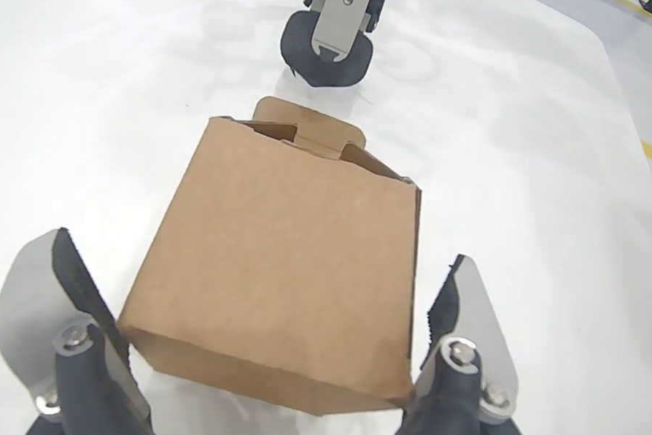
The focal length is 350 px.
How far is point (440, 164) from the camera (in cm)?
25.5
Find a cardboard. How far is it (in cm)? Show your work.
Position in the image: (275, 282)
Edges: (163, 219), (413, 290)
Size in pixels = sqrt((413 - 163)^2 + (290 - 219)^2) = 260 px
True size: about 7.9 cm
Depth = focal length * true size / size in pixels = 350 * 7.9 / 260 = 10.6 cm
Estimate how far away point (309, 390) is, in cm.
11.2
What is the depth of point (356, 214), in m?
0.114
